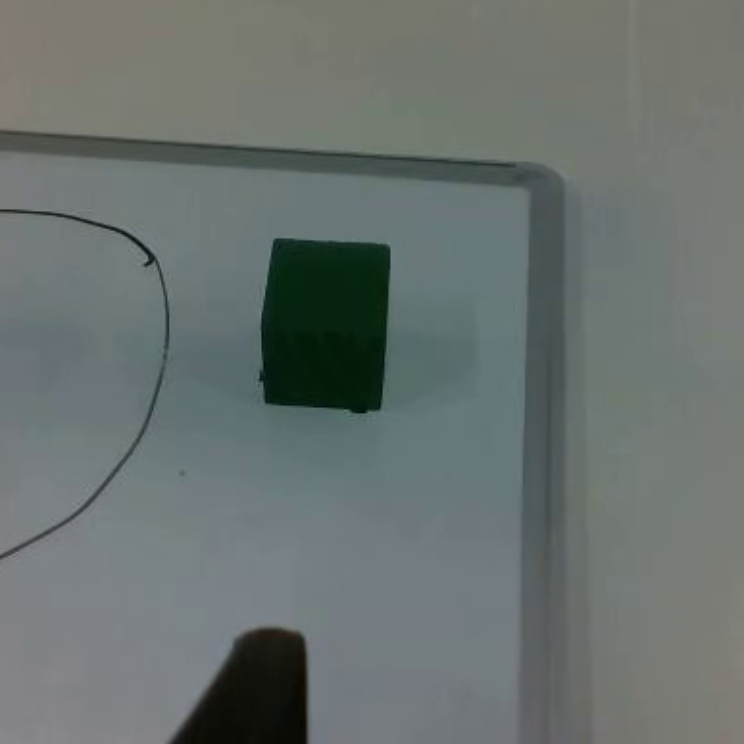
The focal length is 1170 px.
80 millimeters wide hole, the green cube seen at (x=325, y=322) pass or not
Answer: Yes
